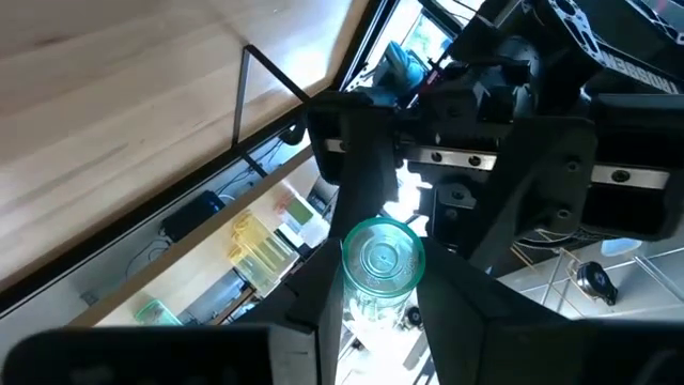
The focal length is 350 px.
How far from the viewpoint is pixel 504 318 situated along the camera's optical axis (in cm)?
6.0

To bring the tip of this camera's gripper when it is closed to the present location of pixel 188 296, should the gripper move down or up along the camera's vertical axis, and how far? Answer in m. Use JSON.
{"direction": "down", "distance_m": 0.099}

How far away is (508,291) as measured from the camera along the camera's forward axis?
0.232 ft

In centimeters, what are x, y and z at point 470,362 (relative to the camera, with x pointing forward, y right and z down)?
(6.6, 2.3, 3.3)

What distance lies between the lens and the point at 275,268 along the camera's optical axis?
34.0cm

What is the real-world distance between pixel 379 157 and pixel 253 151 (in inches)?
17.58

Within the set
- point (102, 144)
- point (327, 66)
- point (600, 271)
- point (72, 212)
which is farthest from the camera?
point (600, 271)

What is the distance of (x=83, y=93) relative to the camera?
271 millimetres

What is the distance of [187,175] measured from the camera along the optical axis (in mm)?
509

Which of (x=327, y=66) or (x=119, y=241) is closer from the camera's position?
(x=119, y=241)

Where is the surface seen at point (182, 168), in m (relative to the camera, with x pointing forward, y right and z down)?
(0.485, -0.234, -0.034)

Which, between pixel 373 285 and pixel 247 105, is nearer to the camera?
pixel 373 285

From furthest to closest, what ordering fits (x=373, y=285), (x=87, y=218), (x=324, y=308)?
(x=87, y=218)
(x=373, y=285)
(x=324, y=308)

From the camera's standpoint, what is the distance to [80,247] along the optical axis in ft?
1.386

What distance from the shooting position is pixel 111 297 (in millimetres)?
236

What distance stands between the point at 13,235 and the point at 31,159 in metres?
0.103

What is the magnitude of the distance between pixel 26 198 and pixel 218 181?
0.255 m

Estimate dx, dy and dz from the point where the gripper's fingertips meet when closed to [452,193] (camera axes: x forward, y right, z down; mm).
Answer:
(58, 39, -18)

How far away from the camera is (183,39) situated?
1.015 ft

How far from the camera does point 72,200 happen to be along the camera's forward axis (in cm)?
35.5

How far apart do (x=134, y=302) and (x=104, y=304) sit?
23 mm

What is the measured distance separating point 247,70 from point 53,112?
21.3 centimetres

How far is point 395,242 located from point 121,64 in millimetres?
296

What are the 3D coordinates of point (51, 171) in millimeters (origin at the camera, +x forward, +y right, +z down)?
(306, -265, -19)

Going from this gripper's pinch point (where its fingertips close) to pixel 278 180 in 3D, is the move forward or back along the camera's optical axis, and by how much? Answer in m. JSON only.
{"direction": "forward", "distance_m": 0.216}

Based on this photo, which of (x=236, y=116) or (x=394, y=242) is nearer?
(x=394, y=242)

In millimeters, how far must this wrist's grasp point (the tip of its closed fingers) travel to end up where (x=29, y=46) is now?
262
